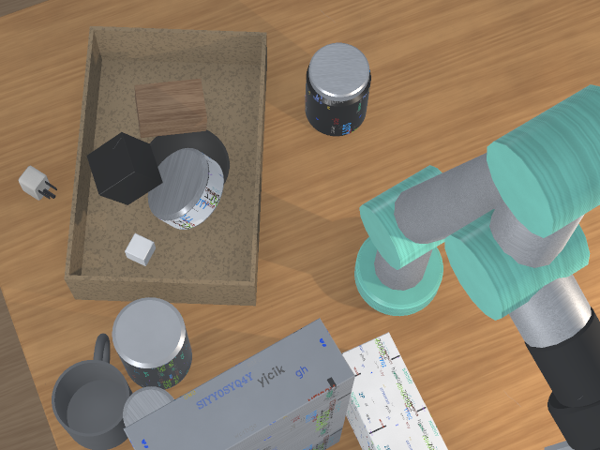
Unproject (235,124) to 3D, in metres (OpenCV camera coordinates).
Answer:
(-0.075, -0.117, 1.460)

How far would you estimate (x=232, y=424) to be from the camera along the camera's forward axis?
1034mm

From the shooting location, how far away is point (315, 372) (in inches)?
41.32

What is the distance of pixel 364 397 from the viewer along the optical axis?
1257mm

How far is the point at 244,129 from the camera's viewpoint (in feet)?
4.783

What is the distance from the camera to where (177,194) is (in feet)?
4.398

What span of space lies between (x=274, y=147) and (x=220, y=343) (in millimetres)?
240

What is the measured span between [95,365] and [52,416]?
0.097m

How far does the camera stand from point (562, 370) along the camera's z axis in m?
0.946

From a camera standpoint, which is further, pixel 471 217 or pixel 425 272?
pixel 425 272

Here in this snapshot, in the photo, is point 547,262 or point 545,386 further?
point 545,386

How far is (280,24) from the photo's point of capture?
4.950 ft

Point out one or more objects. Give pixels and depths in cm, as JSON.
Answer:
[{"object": "can", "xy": [187, 188], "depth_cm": 133.5}, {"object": "charger", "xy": [36, 184], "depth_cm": 139.6}]

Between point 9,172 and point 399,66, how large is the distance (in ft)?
1.548

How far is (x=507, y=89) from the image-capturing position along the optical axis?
148.4cm

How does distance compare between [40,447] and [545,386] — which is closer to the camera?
[545,386]

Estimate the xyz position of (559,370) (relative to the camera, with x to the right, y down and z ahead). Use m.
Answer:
(0.196, 0.110, 0.948)

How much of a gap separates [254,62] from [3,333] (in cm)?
85.2
